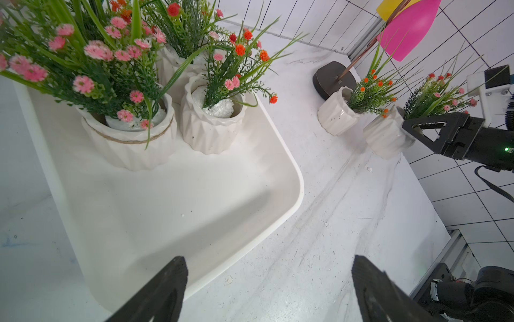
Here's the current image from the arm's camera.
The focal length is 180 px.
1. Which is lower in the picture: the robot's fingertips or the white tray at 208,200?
the robot's fingertips
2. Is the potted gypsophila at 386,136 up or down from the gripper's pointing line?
down
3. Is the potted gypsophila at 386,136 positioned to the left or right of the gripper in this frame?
right
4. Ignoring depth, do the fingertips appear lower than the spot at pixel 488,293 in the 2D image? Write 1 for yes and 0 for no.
0
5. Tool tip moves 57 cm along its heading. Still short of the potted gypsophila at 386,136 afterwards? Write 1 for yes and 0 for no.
0
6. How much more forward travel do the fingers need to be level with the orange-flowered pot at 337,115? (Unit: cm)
36.7
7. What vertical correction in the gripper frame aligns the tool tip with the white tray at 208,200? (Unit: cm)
down: 8.1
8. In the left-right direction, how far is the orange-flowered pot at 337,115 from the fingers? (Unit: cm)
right: 17.1
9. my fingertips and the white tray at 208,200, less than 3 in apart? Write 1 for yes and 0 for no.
0
